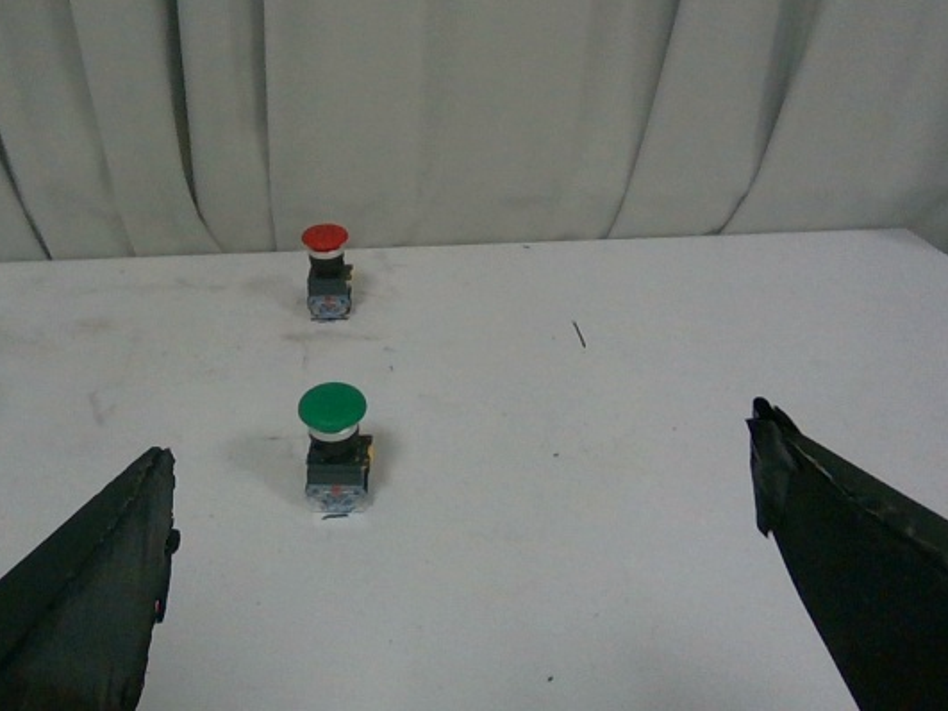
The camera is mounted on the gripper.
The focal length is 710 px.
### Is the green button at [332, 408]'s width under 6 cm?
a) Yes
b) No
a) Yes

### Along the viewing direction, how far away is the red-capped button at [320, 238]?
a) 58 cm
b) 34 cm
a) 58 cm

